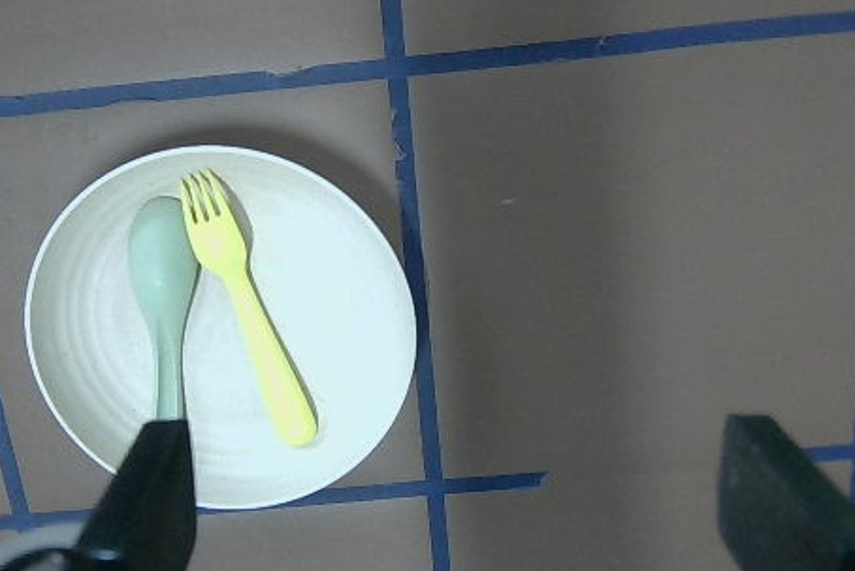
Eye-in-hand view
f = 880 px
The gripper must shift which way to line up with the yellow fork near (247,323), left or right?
left
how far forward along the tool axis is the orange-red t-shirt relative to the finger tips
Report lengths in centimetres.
not visible
